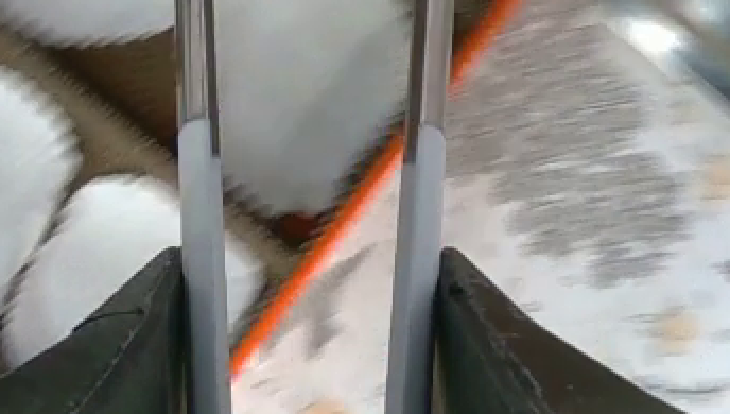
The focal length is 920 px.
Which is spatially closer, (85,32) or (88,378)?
(88,378)

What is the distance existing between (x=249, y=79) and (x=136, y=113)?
0.145 feet

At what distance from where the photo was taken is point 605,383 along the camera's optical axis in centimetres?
8.9

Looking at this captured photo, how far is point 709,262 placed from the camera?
1.124 feet

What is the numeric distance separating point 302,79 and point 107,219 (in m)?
0.092

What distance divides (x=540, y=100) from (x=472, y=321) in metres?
0.245

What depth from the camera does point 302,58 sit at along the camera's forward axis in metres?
0.339

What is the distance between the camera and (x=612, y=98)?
1.108 feet

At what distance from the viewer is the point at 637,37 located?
13.14 inches

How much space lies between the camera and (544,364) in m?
0.094

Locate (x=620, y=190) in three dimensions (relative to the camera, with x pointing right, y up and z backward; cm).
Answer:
(9.3, 0.7, -34.2)

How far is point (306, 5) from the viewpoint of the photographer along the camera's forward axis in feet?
1.096

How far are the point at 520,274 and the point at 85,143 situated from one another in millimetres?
172

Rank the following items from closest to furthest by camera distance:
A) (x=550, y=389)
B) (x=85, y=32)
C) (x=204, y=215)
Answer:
(x=550, y=389) < (x=204, y=215) < (x=85, y=32)

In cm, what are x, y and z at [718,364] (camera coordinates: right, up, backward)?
(12.9, -5.7, -34.7)

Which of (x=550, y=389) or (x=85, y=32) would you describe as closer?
(x=550, y=389)

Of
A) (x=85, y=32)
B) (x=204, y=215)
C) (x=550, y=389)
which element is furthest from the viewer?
(x=85, y=32)

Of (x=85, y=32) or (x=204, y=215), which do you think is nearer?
(x=204, y=215)

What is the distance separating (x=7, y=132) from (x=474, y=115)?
17.9cm

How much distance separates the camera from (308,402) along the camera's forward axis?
0.362m

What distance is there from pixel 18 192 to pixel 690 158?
0.254m

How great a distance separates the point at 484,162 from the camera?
344mm

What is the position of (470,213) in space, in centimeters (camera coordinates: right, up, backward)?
(3.9, -0.2, -34.7)
